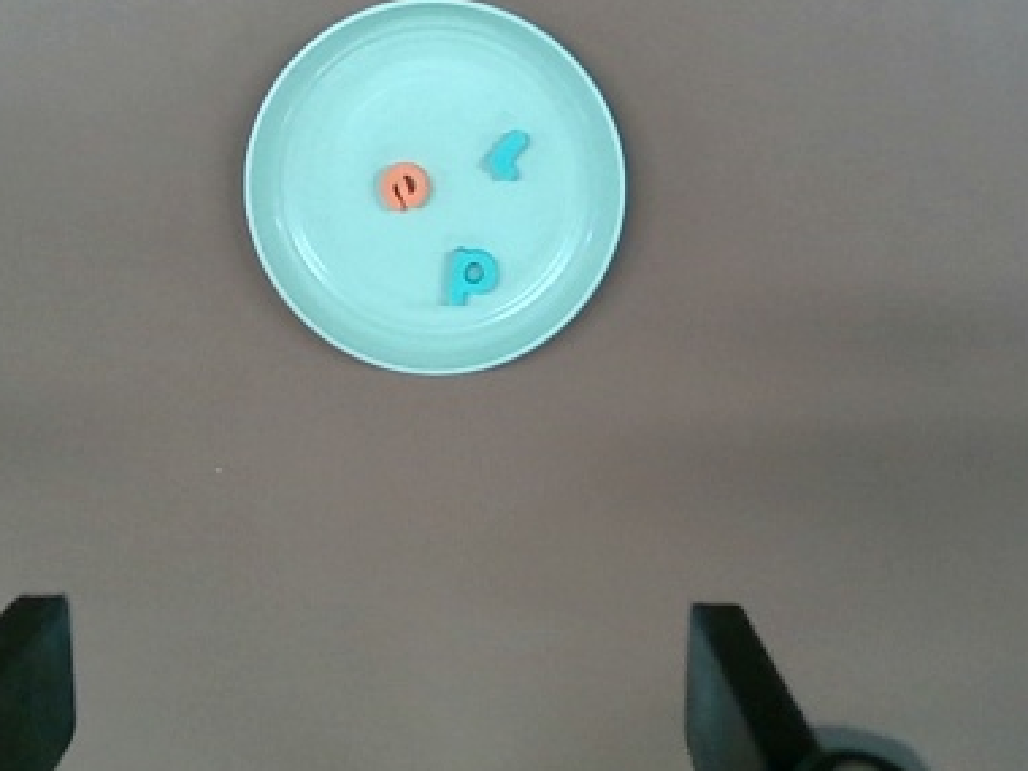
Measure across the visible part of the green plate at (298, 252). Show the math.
Real size ≈ 19.9 cm
Edges: (244, 186), (626, 186)
Size in pixels = 626 - 244 = 382 px
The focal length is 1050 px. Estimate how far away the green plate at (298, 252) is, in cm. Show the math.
Depth = focal length · real size / size in pixels = 1050 · 19.9 / 382 = 54.7 cm
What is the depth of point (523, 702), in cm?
62.7
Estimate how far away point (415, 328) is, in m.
0.576
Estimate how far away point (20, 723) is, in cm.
13.2
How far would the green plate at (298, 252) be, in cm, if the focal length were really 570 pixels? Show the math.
Depth = focal length · real size / size in pixels = 570 · 19.9 / 382 = 29.7 cm
